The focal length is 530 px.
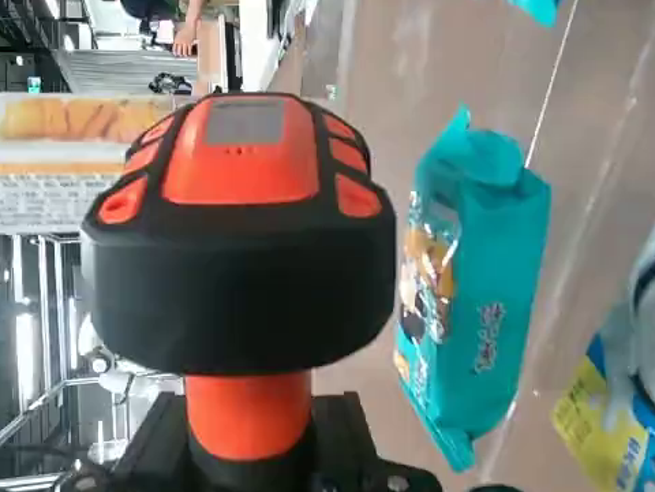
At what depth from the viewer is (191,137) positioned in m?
0.110

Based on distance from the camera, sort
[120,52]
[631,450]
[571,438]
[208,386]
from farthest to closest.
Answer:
1. [120,52]
2. [571,438]
3. [631,450]
4. [208,386]

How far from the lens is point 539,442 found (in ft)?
0.767

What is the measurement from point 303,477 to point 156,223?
6.9 centimetres

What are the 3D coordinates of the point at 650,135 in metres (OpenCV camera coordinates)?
(0.099, -0.034, 0.168)

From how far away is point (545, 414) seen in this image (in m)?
0.224

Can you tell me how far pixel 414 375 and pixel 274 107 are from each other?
0.126 metres

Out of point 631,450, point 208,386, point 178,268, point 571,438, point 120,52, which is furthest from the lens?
point 120,52

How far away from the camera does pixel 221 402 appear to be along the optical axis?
0.341 feet

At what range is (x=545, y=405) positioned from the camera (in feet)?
0.717

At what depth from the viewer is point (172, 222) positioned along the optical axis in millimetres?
82

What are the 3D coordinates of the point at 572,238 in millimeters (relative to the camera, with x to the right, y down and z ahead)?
(90, -3, 199)

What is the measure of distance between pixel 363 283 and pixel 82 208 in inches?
6.39

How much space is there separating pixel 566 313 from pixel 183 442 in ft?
0.489

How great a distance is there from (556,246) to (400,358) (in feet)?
0.247

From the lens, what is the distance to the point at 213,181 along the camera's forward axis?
94mm

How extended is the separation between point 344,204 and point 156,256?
0.106 ft

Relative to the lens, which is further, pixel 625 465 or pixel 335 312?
pixel 625 465

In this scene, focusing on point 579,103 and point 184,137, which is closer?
point 184,137

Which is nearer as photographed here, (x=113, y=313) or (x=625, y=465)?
(x=113, y=313)

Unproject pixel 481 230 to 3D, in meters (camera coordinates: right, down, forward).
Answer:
(0.048, -0.005, 0.168)

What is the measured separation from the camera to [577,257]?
196mm

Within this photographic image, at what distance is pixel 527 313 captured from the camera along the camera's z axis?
0.610 feet
